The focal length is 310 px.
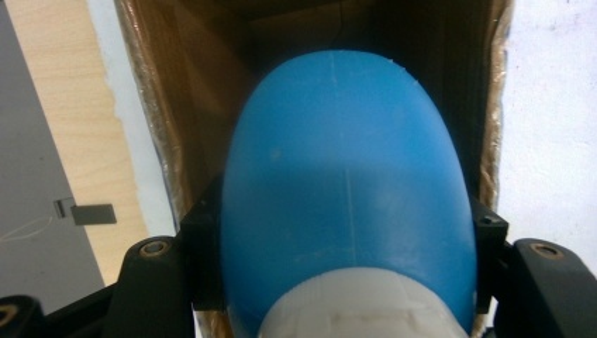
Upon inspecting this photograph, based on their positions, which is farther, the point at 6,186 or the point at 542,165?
the point at 6,186

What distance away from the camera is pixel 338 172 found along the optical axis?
6.5 centimetres

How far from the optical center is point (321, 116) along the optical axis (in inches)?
2.77

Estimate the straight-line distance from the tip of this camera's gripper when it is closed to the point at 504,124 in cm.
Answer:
20.0

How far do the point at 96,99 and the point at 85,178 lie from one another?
8.2cm

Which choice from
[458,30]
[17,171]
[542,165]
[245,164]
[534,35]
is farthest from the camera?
[17,171]

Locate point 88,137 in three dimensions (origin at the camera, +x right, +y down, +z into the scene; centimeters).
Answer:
(-19.6, -3.0, 28.3)

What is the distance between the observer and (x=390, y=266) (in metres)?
0.060

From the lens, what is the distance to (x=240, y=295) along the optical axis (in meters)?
0.068

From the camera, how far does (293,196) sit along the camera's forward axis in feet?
0.216

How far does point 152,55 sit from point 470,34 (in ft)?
0.298

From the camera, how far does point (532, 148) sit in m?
0.241

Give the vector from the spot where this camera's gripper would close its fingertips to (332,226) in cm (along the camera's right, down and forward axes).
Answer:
(-0.3, 0.4, -5.0)

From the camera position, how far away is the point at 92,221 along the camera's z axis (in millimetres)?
313

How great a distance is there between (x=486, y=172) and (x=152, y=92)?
9.1 cm

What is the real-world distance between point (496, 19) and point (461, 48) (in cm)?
1.8

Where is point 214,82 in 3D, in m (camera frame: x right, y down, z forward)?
(-0.037, -0.038, 0.134)

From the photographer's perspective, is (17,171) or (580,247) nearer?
(580,247)

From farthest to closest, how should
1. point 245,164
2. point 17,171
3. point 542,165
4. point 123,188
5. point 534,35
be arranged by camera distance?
1. point 17,171
2. point 123,188
3. point 542,165
4. point 534,35
5. point 245,164

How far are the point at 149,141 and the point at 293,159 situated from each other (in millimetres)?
242

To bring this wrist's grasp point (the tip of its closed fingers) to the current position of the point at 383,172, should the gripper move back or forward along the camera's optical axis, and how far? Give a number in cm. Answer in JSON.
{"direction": "back", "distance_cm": 4.8}

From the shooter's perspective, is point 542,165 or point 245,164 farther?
point 542,165

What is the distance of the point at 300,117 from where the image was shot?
7.1 centimetres

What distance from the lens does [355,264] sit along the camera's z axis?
0.061 meters

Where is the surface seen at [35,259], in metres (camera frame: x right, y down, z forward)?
(-0.973, 0.335, 1.122)

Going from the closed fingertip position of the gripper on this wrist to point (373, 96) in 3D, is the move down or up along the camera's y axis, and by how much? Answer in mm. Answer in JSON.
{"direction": "up", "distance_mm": 25}

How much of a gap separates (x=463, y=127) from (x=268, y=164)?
0.051 m
